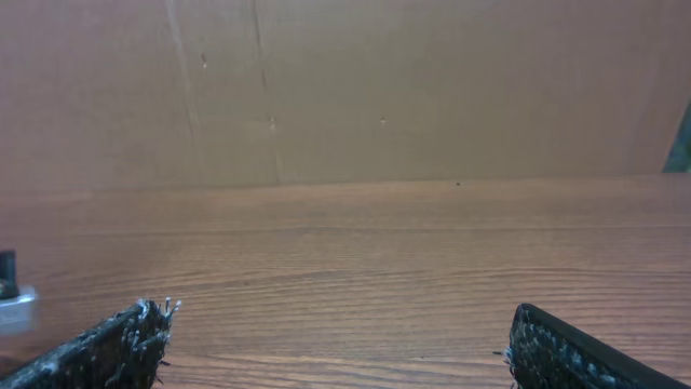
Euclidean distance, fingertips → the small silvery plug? 11.3 inches
